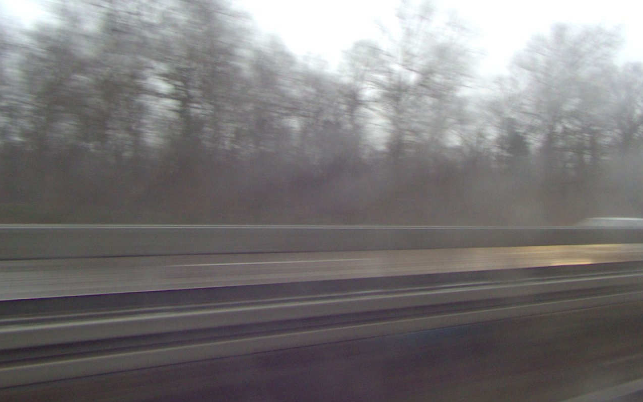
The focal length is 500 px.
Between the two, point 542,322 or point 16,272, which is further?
point 542,322

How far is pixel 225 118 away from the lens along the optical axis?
2793 centimetres

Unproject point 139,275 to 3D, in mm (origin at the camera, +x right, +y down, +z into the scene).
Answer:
(-1240, 489, 3330)

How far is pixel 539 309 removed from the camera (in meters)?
4.91

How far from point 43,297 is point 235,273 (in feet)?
4.51

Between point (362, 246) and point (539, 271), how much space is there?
2.80 meters

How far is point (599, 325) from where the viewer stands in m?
6.00

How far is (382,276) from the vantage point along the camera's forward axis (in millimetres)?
4950

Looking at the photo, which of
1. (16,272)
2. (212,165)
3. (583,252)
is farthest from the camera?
(212,165)

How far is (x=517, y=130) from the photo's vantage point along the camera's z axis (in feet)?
163

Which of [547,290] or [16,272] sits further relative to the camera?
[547,290]

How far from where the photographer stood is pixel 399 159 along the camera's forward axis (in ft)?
119

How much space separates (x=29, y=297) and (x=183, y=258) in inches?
43.0

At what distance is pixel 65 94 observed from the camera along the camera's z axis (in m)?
26.8

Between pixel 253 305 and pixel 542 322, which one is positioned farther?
pixel 542 322

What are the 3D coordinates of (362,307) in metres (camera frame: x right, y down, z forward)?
(0.31, 0.78, 3.79)

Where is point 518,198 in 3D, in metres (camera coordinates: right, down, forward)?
(19.71, -0.19, 50.00)

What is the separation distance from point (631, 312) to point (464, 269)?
3.15m

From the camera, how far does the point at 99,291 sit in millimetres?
3551

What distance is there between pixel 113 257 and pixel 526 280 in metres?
4.22

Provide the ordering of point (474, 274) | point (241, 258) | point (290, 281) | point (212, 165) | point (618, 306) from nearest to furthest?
point (241, 258) < point (290, 281) < point (474, 274) < point (618, 306) < point (212, 165)

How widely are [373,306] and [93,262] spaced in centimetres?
203

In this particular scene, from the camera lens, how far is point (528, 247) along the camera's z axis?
5513 millimetres
